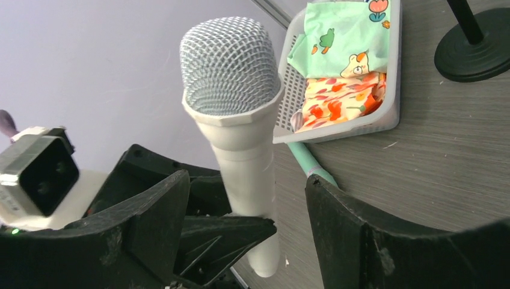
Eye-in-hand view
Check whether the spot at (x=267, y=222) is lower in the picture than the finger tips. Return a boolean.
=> True.
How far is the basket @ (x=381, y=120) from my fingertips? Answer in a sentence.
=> From the end effector fingertips to the basket @ (x=381, y=120) it is 28 centimetres.
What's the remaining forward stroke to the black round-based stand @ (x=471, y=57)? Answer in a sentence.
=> Projected onto the approach axis, the distance from the fingertips to the black round-based stand @ (x=471, y=57) comes to 25 centimetres.
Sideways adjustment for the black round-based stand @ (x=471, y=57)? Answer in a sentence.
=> The lateral move that lines the hand up with the black round-based stand @ (x=471, y=57) is 32 centimetres to the right.
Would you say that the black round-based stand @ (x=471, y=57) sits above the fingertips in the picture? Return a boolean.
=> True.
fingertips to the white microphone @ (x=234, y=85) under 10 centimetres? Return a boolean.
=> True
